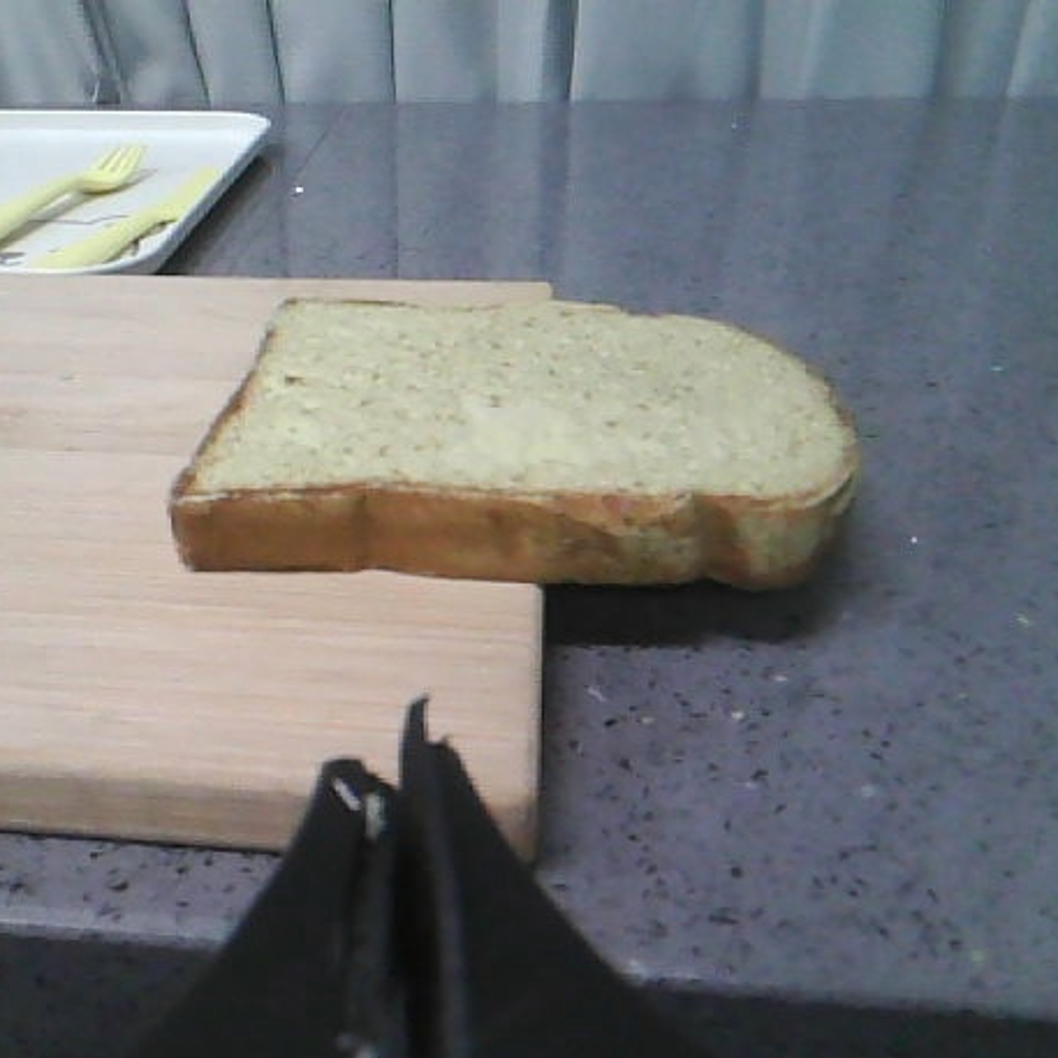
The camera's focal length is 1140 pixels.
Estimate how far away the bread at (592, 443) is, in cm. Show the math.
Real size ≈ 14.1 cm
Edges: (211, 432), (857, 451)
Apparent size = √((857 - 211)² + (451 - 432)²) = 646 px
Depth = focal length · real size / apparent size = 1140 · 14.1 / 646 = 24.9 cm
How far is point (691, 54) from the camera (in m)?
0.692
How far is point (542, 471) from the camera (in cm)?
23.7
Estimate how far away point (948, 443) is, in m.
0.314
